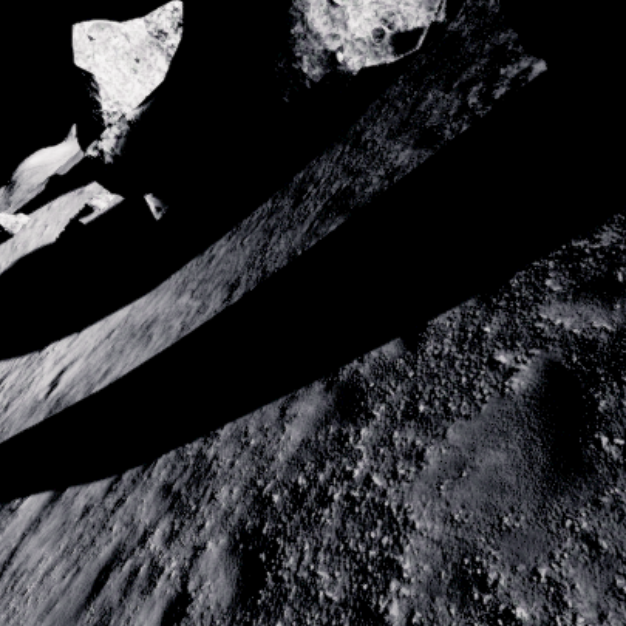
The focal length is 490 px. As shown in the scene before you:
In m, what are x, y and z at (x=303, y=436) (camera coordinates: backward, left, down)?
(-5.75, 0.12, 1.49)

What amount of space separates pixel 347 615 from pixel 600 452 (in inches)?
83.1

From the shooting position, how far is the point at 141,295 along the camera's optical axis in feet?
61.1

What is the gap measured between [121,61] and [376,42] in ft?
76.5

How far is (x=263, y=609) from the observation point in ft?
13.1

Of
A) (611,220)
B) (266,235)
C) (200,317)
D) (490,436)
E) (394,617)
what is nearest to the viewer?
(394,617)

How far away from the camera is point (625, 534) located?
110 inches

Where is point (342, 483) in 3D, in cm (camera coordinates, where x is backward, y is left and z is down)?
(-471, -28, 168)

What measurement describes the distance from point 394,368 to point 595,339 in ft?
6.85

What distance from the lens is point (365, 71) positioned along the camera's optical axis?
48.6 ft

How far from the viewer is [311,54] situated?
48.5 ft

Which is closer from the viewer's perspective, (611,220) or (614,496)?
(614,496)

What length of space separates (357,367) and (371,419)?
111 centimetres

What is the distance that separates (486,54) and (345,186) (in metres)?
4.32

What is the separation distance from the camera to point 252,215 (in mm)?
16814

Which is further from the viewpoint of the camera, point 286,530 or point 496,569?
point 286,530

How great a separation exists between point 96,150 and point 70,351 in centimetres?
718

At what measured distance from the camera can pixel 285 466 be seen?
18.1 feet

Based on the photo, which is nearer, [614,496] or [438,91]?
[614,496]

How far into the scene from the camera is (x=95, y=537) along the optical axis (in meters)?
6.97

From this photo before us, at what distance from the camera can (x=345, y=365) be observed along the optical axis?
254 inches

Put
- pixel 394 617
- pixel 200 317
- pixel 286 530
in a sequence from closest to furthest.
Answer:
pixel 394 617 → pixel 286 530 → pixel 200 317

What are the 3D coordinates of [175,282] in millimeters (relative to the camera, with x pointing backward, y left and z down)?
(-17120, 4814, -986)
